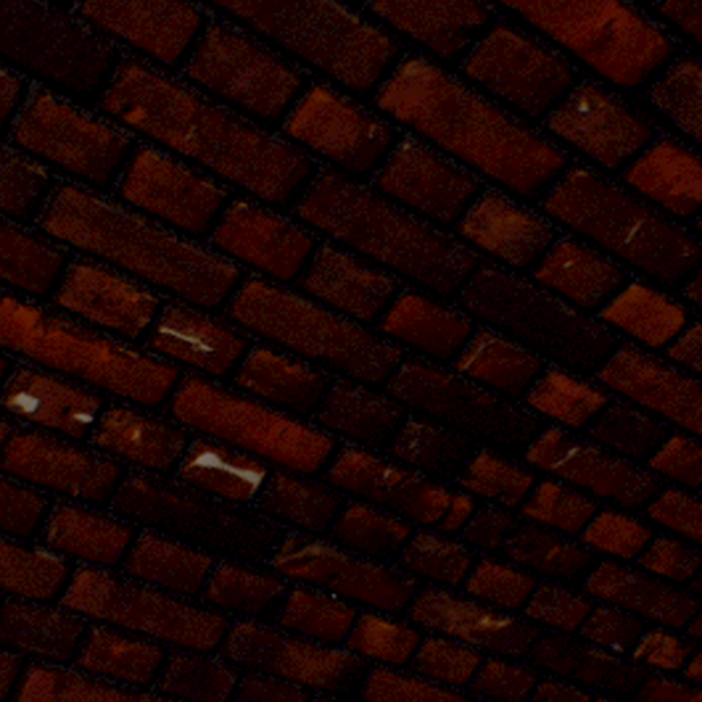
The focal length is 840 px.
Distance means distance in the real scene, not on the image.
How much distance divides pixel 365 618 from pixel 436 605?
14 centimetres

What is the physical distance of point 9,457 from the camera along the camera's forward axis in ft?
4.01

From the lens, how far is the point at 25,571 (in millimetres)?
1289

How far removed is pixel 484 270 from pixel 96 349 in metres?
0.60

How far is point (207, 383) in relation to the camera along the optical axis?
130 centimetres

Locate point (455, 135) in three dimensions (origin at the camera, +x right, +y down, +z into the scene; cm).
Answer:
(13, -30, 122)

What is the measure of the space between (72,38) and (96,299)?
1.20 ft

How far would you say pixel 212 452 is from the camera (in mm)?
1362

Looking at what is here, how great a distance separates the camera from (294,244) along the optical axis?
1241 mm

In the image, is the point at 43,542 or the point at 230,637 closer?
the point at 43,542

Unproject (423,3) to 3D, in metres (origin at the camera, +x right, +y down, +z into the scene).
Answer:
(0.08, -0.44, 1.09)

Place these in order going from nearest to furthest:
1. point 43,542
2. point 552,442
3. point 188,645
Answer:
point 43,542, point 188,645, point 552,442

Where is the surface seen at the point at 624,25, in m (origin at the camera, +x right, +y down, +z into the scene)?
(0.33, -0.42, 1.17)

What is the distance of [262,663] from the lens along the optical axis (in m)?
1.54

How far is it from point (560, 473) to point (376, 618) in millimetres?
426

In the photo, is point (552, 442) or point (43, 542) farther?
point (552, 442)

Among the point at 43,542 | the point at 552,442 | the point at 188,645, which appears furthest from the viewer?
the point at 552,442

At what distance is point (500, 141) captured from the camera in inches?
48.8

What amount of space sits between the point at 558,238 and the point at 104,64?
72 cm

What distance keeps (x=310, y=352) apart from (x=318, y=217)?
23 cm

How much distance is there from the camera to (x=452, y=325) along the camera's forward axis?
1401 mm

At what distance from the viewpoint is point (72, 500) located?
129 cm
